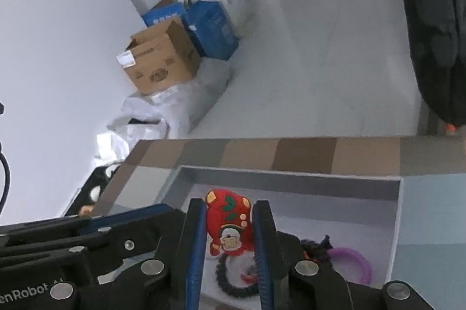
### Please work out how wide the box at x=161, y=56 is. In centimeters, please. No need to be exact. Reply in plain English.
Around 29 cm, I'd say.

### Can you estimate how far the red charm at x=229, y=224 is from the box at x=161, y=56, in centimeters? No need to be exact. Reply in plain English.
roughly 107 cm

### Need to know the nearer one: the black backpack or the red charm. Reply in plain English.
That would be the red charm.

### Tell me the distance from the viewpoint to the box at x=161, y=56. In centimeters, please. No need to be exact. Reply in plain English.
Its depth is about 111 cm.

